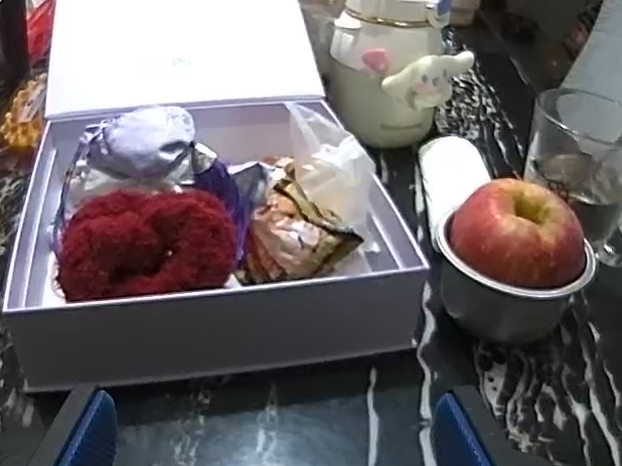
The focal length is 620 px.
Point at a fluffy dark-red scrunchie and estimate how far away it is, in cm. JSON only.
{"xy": [128, 245], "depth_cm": 32.9}
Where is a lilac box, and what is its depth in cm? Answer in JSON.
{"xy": [178, 4], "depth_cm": 52.9}
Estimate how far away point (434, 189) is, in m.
0.45
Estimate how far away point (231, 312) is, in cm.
30.6
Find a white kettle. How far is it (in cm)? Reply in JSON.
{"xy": [391, 67], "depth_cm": 48.1}
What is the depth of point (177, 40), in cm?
50.5
